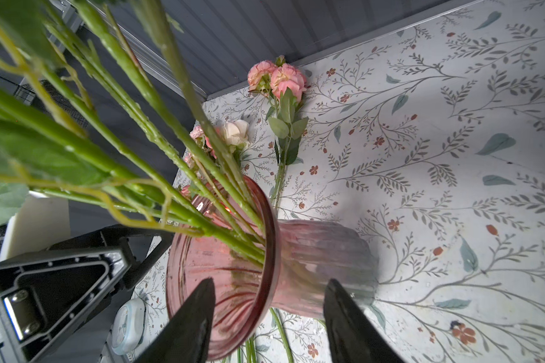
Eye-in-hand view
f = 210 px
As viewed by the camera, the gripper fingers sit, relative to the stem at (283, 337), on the left.
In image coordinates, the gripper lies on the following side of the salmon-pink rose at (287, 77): left.
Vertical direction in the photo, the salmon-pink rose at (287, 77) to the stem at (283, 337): down.
